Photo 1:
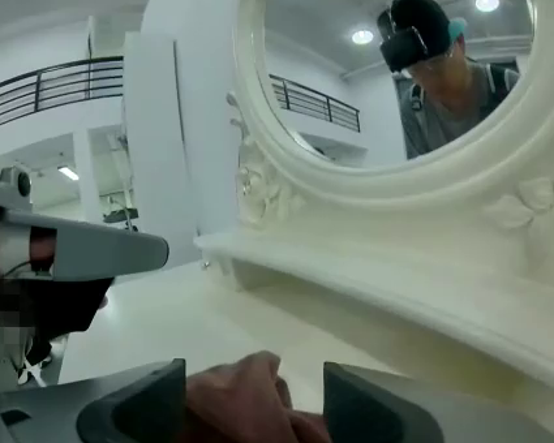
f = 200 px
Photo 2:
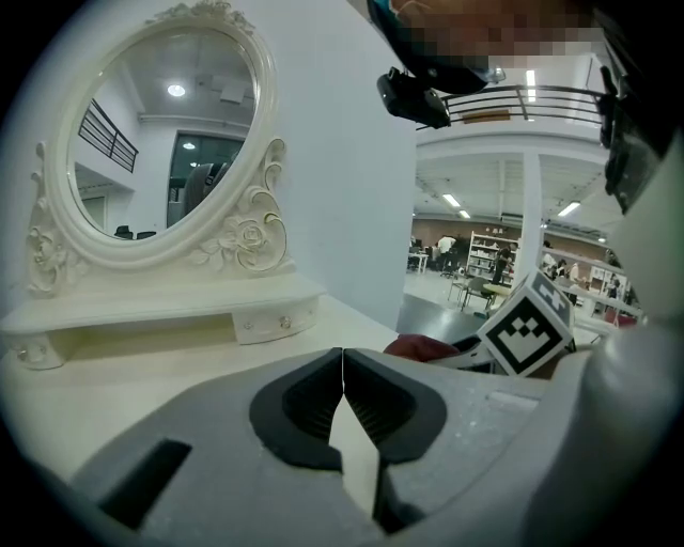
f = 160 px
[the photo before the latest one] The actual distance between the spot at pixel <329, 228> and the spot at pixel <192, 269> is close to 40 centimetres.
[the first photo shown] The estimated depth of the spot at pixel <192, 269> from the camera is 51 centimetres.
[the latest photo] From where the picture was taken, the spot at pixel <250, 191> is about 29 centimetres away.
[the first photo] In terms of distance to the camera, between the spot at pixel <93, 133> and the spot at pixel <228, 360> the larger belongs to the spot at pixel <93, 133>.
